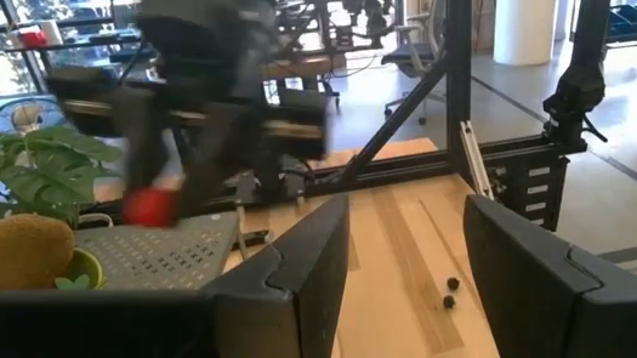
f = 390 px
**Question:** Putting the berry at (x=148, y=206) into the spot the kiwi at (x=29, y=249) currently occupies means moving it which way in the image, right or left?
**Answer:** left

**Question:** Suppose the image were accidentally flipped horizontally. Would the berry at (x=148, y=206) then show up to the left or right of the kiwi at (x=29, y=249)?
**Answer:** left

